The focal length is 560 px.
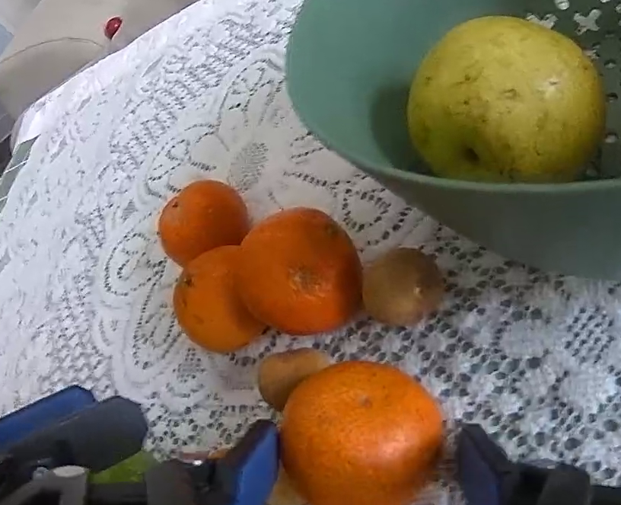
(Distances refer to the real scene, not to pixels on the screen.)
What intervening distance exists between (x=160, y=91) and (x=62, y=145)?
0.179 metres

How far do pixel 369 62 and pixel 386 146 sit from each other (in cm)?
3.7

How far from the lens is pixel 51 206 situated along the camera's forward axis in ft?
1.613

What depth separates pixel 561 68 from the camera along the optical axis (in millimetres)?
146

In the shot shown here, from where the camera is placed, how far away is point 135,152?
1.396 feet

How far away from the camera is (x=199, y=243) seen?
253mm

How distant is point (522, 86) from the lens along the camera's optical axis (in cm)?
14.6

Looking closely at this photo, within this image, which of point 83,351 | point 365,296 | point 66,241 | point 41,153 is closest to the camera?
point 365,296

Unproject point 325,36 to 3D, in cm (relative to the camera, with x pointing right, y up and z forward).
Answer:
(0.4, 7.5, 18.8)

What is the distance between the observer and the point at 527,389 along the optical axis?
158 mm

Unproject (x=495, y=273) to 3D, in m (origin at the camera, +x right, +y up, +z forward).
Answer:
(0.062, -0.006, 0.186)

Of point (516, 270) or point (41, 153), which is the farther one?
point (41, 153)

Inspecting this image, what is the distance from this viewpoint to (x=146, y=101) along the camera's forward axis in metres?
0.468

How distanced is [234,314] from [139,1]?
0.693m

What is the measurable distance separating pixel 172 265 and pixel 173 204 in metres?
0.055

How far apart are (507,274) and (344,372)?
0.247 feet

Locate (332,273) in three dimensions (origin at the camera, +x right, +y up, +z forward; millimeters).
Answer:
(7, -7, 191)

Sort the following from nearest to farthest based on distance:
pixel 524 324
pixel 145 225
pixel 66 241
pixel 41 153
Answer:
pixel 524 324
pixel 145 225
pixel 66 241
pixel 41 153

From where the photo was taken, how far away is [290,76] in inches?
6.44

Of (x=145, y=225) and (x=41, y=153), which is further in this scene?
(x=41, y=153)

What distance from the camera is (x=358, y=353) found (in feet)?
0.665

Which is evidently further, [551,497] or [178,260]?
[178,260]

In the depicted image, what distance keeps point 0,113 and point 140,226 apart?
96.24 inches
